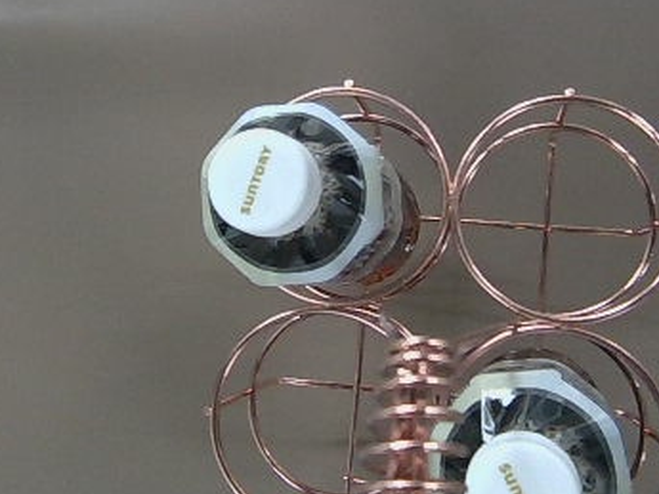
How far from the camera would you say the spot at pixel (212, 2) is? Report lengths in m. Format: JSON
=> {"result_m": 0.531}
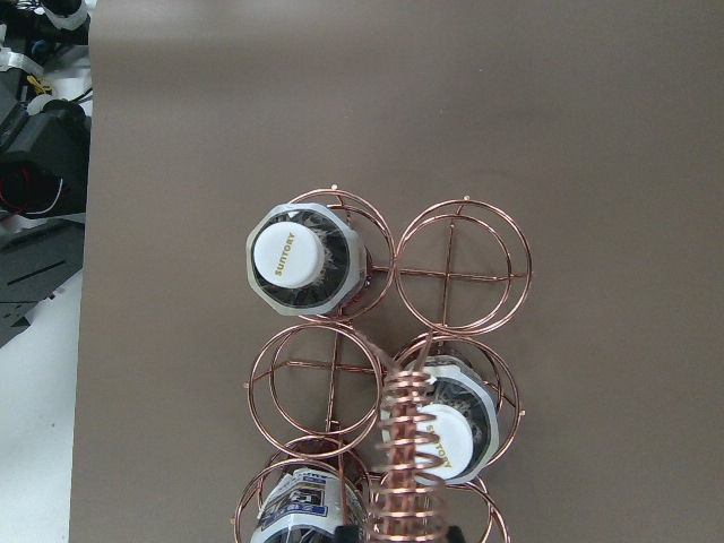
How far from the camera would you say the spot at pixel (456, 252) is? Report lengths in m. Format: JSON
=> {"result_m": 0.447}
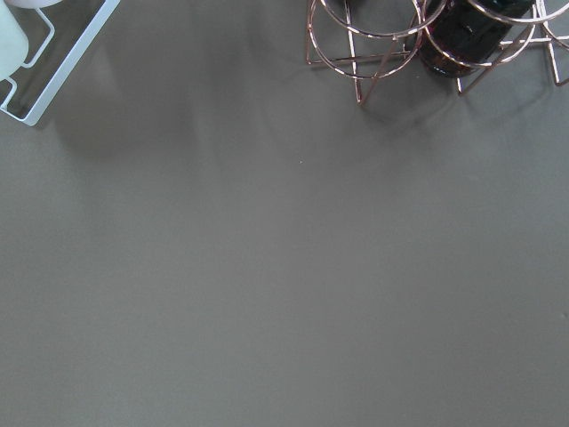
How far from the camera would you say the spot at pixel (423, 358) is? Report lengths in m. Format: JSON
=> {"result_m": 0.344}
